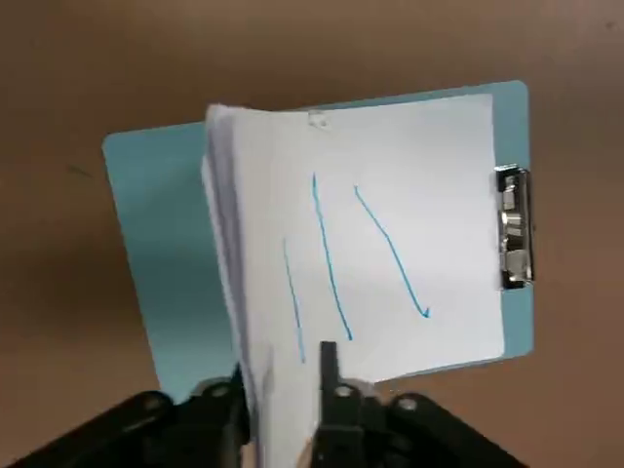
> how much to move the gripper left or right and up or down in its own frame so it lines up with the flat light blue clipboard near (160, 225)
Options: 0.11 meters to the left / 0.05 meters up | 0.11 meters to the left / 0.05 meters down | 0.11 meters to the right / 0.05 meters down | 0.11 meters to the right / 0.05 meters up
0.11 meters to the left / 0.05 meters up
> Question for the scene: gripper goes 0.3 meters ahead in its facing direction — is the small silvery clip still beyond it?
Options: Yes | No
No
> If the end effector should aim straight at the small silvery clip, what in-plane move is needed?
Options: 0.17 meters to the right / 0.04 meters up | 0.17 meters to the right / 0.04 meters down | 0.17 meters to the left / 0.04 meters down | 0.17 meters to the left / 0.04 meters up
0.17 meters to the right / 0.04 meters up
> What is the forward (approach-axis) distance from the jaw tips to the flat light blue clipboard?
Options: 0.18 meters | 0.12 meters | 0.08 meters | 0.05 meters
0.12 meters
